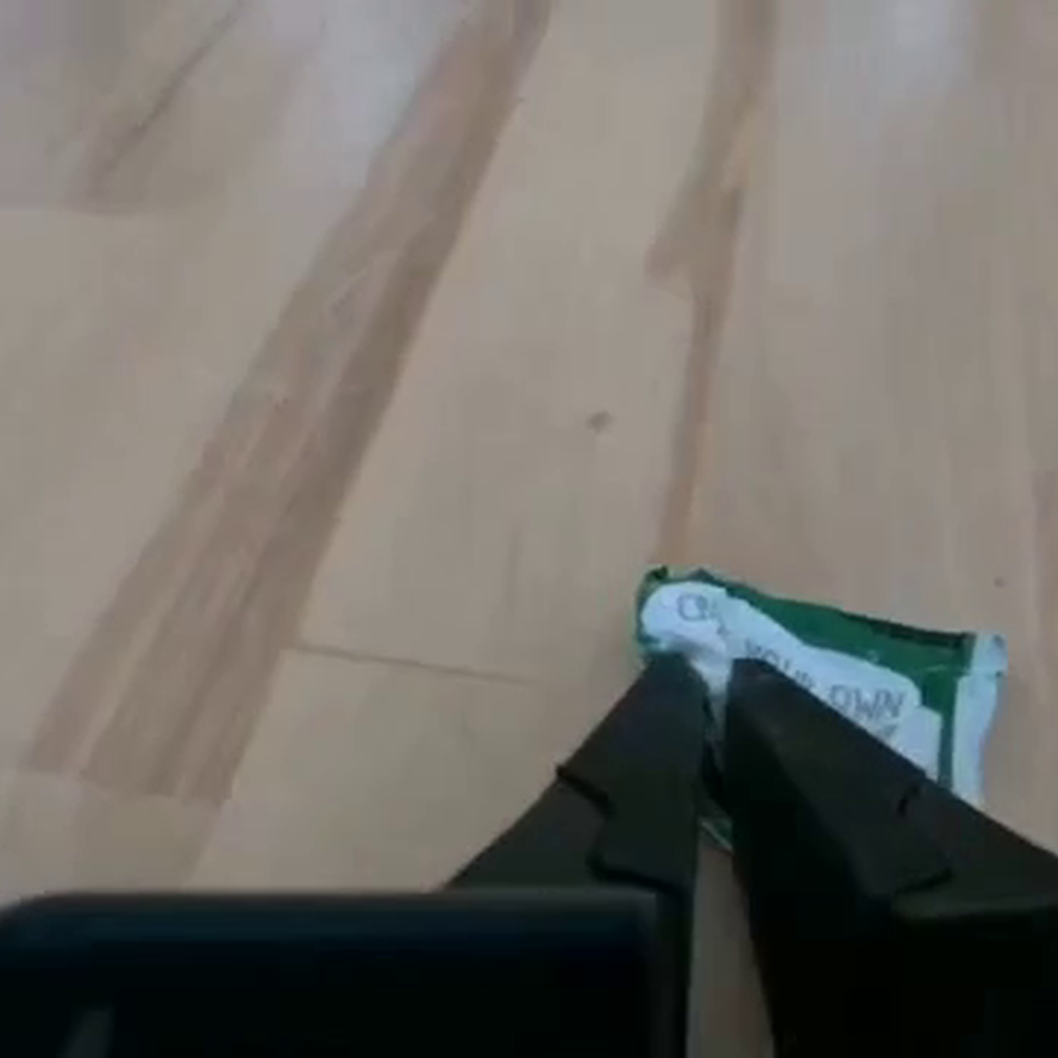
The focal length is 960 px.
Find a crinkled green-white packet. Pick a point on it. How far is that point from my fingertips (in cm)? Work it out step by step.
Where the fingertips would meet: pixel (704, 697), depth ≈ 10.9 cm
Crinkled green-white packet: pixel (906, 677), depth ≈ 11.1 cm
Ahead = object depth − fingertip depth = 11.1 − 10.9 = 0.2 cm
Right of the fingertips ≈ 2.4 cm
Down from the fingertips ≈ -0.2 cm
Total distance = √(ahead² + right² + down²) = √(0.2² + 2.4² + (-0.2)²) = 2.4 cm
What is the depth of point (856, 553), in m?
0.13
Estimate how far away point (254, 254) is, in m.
0.17
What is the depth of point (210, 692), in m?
0.12
